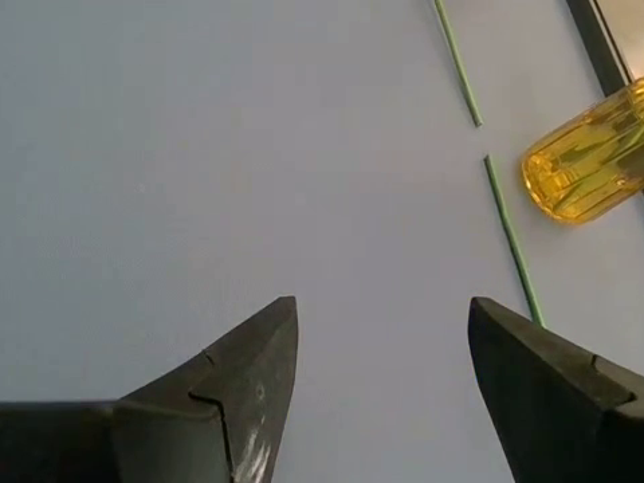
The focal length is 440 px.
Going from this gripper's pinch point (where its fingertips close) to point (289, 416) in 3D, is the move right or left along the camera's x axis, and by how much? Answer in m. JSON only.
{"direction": "left", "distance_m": 0.030}

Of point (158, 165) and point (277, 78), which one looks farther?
point (277, 78)

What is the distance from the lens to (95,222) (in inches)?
7.32

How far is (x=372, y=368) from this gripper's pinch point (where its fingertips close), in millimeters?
105

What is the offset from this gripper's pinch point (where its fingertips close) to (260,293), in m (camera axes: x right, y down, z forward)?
(-0.044, 0.004, 0.091)

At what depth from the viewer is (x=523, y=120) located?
1.069 ft

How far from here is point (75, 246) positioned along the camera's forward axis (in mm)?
179

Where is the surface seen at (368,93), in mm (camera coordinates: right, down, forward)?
(30, -94, 274)

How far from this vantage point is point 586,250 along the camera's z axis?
0.969 ft

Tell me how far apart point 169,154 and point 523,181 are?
23.1 centimetres

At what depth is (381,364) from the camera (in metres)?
0.207

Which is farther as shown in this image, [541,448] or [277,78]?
[277,78]

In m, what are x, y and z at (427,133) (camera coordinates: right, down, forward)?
(0.069, -0.071, 0.280)

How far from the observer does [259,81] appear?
0.246 meters

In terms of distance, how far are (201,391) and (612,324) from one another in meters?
0.302

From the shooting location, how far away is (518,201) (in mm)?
288

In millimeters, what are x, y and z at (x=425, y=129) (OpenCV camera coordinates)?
(69, -74, 282)

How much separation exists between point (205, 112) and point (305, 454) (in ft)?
0.557

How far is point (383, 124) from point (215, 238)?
0.430ft

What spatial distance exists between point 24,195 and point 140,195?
43 mm

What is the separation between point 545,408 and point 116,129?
20.5 cm

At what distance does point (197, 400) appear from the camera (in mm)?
59

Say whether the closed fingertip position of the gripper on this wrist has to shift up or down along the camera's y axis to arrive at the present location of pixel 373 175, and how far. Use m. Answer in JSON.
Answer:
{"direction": "up", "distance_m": 0.058}

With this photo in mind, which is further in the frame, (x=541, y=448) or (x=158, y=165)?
(x=158, y=165)

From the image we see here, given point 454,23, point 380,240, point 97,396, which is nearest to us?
point 97,396

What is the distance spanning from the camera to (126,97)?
21.3 cm

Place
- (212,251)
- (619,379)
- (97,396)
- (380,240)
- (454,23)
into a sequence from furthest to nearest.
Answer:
(454,23) → (380,240) → (212,251) → (97,396) → (619,379)
